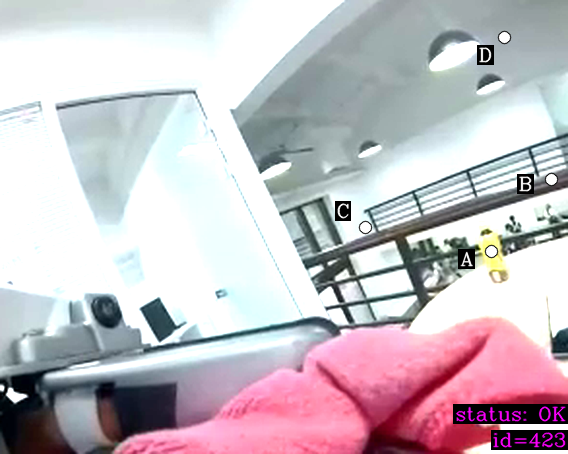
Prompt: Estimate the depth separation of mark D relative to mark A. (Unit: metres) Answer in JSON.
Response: {"value_m": 4.04}

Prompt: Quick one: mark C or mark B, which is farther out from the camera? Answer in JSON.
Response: {"value": "mark C"}

